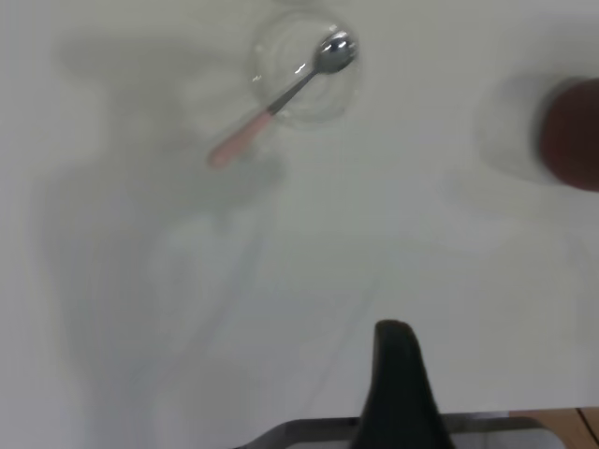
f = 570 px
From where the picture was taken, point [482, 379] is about 0.54 m away.
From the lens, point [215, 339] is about 0.48 m away.
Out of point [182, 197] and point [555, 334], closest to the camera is point [182, 197].
